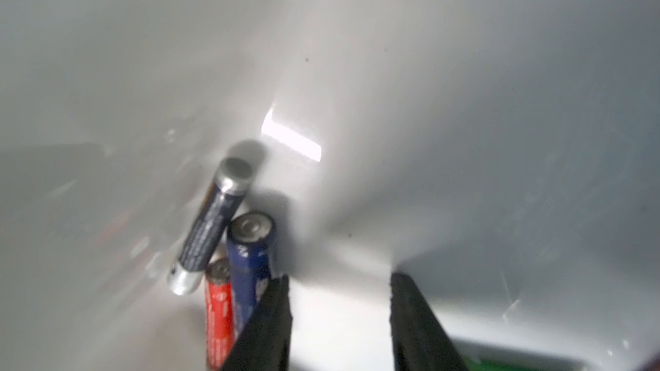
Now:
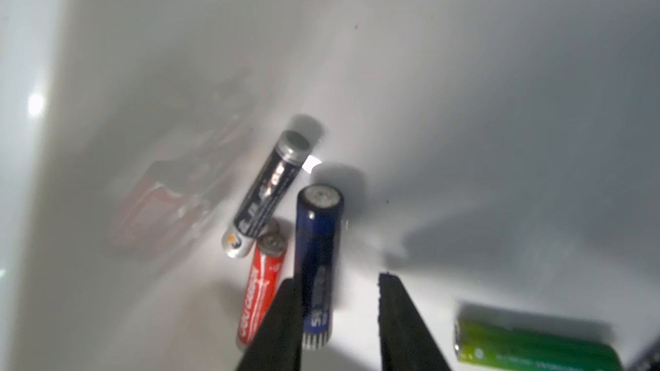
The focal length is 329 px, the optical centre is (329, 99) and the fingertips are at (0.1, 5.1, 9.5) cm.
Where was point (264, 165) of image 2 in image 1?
[205, 198]
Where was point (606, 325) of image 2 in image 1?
[577, 361]
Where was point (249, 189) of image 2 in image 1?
[192, 224]
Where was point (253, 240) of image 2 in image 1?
[200, 272]
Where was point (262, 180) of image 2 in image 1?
[202, 213]
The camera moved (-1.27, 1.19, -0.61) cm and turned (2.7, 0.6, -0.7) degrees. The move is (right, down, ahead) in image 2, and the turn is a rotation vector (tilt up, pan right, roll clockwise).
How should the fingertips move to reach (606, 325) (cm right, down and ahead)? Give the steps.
Match in image 1: (577, 361)
Lens distortion: small
With the camera's turn undone = (577, 361) rotated by (-2.7, -0.6, 0.7) degrees = (578, 388)
Shift in y = 388 - 325 = 63 px
Pixels from centre = 388 - 99 = 289 px
Depth = (focal length * move down - pixels from centre * move ahead) / shift = (329 * 1.19 - 289 * (-0.61)) / 63 = (391.51 - (-176.29)) / 63 = 567.8 / 63 = 9.0 cm
Right of the camera ≈ 7.6 cm
Down from the camera ≈ 5.8 cm
Offset = (right, down, depth) - fingertips = (7.6, 5.8, 9.0) - (0.1, 5.1, 9.5) = (7.5, 0.7, -0.5) cm
Between the fingers? no
